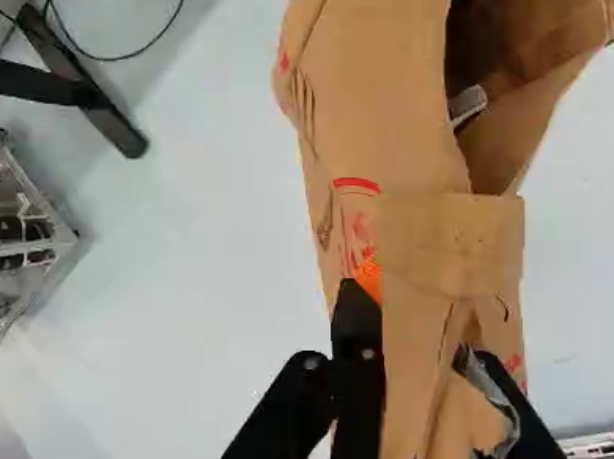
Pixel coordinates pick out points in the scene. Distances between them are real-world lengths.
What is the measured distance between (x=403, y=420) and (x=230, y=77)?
104.9 cm

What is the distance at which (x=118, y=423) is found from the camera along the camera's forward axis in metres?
1.331

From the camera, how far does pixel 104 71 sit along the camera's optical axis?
119.1 centimetres

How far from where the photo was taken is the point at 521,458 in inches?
3.56

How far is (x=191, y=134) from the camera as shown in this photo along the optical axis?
109.3 centimetres

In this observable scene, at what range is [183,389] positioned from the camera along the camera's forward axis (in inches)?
47.56

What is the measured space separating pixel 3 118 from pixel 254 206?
91.2 centimetres

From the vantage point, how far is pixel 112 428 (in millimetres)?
1345

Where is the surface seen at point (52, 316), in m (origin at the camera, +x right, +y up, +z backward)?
(-0.774, -0.267, -1.385)

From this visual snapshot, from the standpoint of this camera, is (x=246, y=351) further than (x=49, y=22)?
No

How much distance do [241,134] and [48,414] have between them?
1.155 metres

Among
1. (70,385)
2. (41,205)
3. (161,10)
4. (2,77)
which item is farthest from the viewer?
(70,385)

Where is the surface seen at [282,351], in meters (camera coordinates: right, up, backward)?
(-0.058, -0.321, -1.057)

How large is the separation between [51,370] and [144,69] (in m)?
1.000

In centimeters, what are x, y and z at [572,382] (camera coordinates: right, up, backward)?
(59.4, -35.3, -76.3)

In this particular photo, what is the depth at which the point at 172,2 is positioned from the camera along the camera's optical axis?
1075 mm

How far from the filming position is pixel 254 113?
1.009m

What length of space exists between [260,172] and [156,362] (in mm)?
649

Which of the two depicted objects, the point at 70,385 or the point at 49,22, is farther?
the point at 70,385

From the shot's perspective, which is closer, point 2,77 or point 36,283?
point 2,77

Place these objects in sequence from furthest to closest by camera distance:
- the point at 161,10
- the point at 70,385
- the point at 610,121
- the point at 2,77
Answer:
the point at 70,385 → the point at 161,10 → the point at 2,77 → the point at 610,121

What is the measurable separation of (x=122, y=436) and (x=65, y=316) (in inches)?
16.04

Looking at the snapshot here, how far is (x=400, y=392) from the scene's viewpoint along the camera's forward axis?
11.0 centimetres
